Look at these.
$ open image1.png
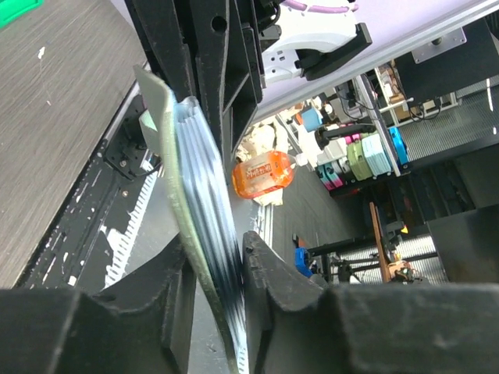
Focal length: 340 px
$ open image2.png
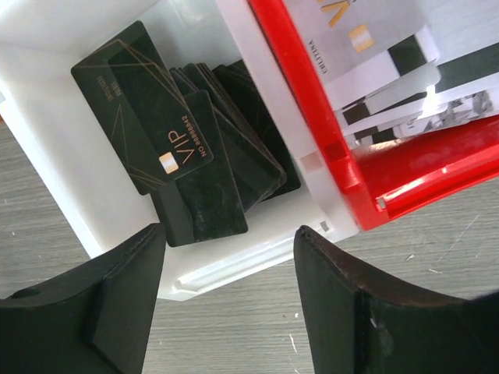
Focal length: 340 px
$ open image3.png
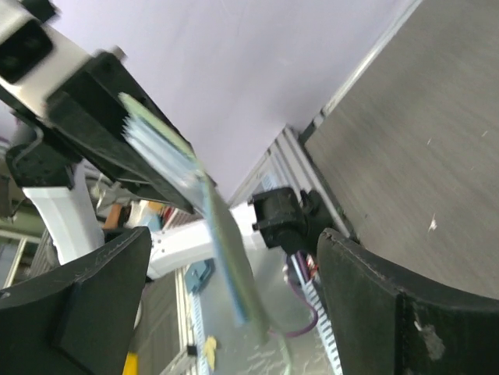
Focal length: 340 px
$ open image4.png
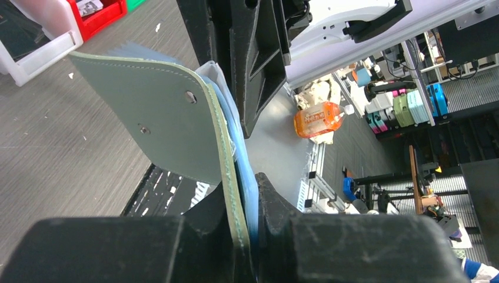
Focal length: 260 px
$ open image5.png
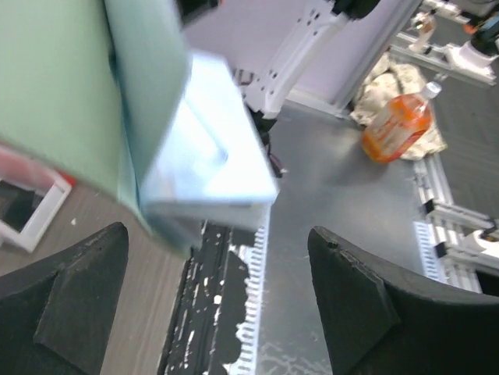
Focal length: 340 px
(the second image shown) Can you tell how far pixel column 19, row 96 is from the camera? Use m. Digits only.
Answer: 0.149
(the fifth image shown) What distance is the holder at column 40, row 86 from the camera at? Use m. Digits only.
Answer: 0.081
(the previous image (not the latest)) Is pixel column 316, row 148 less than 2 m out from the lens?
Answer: yep
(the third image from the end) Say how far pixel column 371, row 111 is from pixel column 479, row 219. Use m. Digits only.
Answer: 0.263
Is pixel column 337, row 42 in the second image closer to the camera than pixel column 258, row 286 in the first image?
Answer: nope
